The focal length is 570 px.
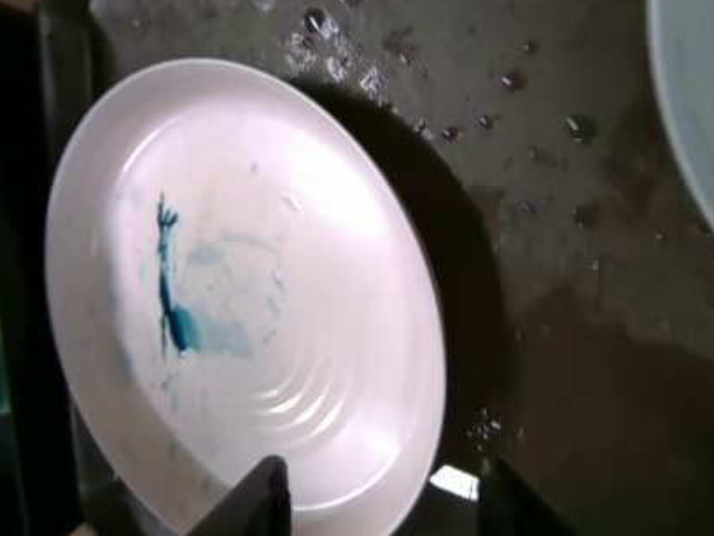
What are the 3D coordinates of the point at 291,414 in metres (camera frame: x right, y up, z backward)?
(-0.025, -0.055, -0.215)

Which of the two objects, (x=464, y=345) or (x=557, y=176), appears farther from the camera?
(x=464, y=345)

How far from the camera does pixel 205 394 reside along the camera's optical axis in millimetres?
237

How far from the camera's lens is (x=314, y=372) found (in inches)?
8.07

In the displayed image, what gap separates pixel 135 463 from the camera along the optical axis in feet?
0.816

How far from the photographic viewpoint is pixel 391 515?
178 mm

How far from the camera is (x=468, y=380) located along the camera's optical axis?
0.176 m

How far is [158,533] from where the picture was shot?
0.278 metres

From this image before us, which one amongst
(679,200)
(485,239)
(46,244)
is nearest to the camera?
(679,200)

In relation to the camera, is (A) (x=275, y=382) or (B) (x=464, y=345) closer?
(B) (x=464, y=345)

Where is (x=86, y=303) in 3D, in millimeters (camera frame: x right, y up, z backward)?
(-116, -16, -250)

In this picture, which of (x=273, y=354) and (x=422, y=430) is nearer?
(x=422, y=430)

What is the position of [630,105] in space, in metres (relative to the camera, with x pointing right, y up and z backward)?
(0.069, 0.041, -0.139)

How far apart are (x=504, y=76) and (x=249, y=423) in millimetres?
159

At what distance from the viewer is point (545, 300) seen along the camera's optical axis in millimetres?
159

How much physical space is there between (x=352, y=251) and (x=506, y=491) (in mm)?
118

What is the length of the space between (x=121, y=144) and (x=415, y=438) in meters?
0.152

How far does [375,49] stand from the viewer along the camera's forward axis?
0.567 feet

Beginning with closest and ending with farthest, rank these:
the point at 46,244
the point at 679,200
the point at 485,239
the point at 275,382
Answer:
the point at 679,200 < the point at 485,239 < the point at 275,382 < the point at 46,244

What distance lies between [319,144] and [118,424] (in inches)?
6.26

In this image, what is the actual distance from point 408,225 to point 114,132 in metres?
0.122

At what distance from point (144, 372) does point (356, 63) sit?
163 mm

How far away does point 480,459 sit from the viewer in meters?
0.179
